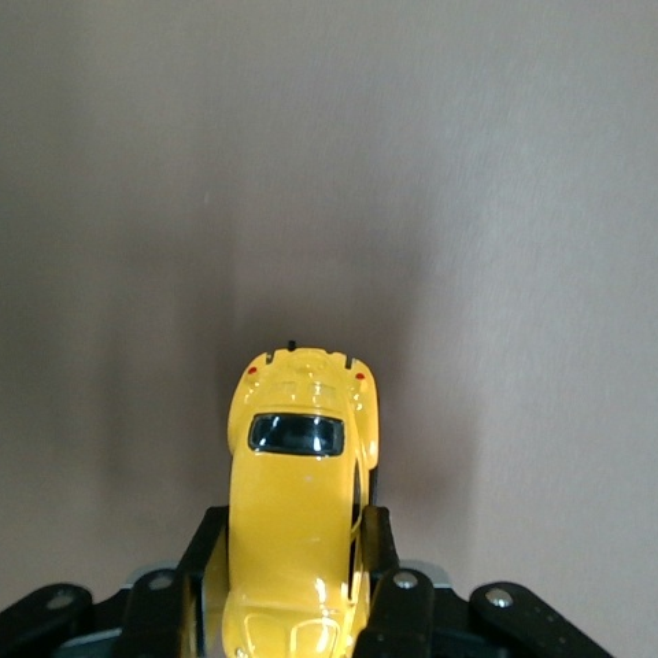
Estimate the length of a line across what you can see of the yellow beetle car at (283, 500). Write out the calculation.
Physical size ≈ 4.0 cm
Opposite edges: (231, 499), (368, 503)
Apparent size = √((368 - 231)² + (503 - 499)²) = 137 px
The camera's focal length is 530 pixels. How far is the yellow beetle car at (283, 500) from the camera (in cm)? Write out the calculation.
Distance = focal length · physical size / apparent size = 530 · 4.0 / 137 = 15.5 cm
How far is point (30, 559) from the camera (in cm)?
18.8
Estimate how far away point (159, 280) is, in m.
0.172
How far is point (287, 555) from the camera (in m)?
0.141
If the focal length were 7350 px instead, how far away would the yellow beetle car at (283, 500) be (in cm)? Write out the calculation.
Distance = focal length · physical size / apparent size = 7350 · 4.0 / 137 = 214.6 cm
